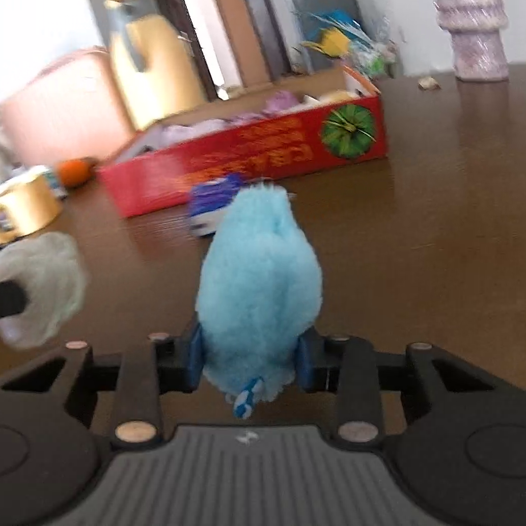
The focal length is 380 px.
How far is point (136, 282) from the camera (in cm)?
31.9
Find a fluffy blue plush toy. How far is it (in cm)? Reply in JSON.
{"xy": [258, 287], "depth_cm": 11.3}
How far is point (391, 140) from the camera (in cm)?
42.1
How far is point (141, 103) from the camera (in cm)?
62.8
